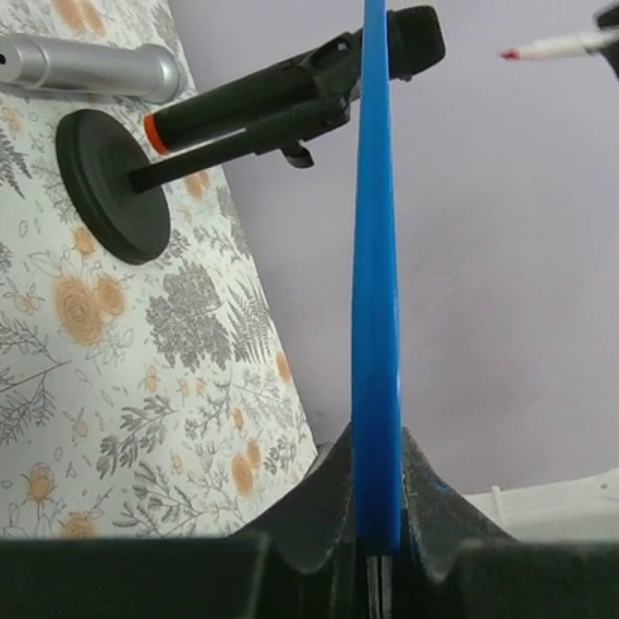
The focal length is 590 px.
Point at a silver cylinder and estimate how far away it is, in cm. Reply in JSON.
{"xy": [27, 60], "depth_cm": 34.5}
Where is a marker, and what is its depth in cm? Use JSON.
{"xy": [583, 44], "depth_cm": 26.3}
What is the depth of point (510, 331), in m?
0.771
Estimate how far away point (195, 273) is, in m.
0.554
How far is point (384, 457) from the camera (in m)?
0.085
